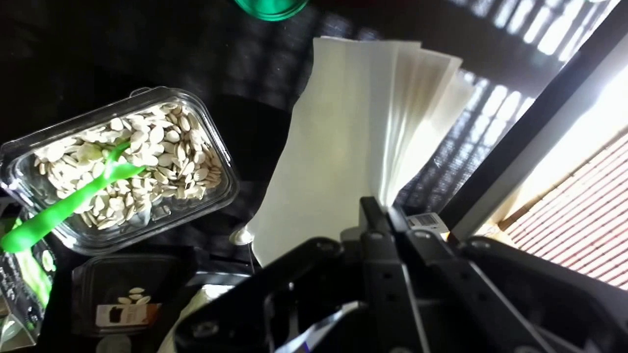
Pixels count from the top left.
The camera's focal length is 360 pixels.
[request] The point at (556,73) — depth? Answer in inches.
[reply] 20.9 inches.
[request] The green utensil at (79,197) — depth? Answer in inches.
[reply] 13.3 inches.
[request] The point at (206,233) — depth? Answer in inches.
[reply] 19.8 inches.
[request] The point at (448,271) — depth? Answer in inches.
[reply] 3.9 inches.
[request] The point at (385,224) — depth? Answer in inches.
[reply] 5.5 inches.
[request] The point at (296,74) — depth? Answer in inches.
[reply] 15.9 inches.
